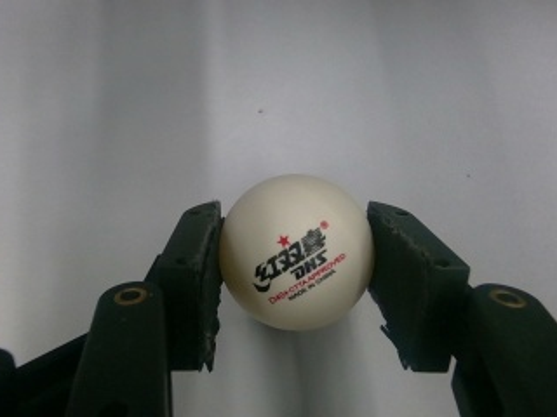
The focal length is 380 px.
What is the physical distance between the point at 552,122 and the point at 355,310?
0.099 meters

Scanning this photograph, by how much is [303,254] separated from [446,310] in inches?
1.13

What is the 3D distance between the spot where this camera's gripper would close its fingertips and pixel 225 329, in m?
0.042

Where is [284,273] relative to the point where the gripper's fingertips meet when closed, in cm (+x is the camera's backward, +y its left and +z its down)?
(4.1, 0.4, 0.6)

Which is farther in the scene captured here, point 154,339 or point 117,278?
point 117,278

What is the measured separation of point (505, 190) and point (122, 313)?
0.427ft

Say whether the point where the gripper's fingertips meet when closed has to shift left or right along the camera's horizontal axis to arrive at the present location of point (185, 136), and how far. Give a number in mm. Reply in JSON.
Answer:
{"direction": "left", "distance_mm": 40}

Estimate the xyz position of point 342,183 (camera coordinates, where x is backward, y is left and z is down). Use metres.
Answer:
(-0.136, -0.022, -0.009)

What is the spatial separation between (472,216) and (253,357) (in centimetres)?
8.8

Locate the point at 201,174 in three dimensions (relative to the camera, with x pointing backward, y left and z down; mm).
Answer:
(-137, 28, -12)

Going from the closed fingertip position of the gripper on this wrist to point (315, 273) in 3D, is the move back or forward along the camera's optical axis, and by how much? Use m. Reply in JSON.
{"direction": "back", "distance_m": 0.038}

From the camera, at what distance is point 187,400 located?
0.393 ft

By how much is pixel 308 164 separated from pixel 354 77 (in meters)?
0.039

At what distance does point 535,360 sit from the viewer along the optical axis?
0.179 feet

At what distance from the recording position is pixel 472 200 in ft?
0.439

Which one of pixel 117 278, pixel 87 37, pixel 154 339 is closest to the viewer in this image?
pixel 154 339

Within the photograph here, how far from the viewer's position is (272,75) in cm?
14.5

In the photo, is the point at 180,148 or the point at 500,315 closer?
the point at 500,315

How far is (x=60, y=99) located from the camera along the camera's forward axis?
0.144 meters

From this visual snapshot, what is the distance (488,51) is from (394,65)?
3.6 cm

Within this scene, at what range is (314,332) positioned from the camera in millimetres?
124

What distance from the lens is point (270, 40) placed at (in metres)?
0.149

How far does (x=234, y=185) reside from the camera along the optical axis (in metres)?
0.136

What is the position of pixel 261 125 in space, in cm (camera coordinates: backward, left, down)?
(-14.1, 0.6, -3.1)

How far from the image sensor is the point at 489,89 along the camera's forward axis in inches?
5.63

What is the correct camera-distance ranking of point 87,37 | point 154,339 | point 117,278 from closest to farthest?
point 154,339, point 117,278, point 87,37
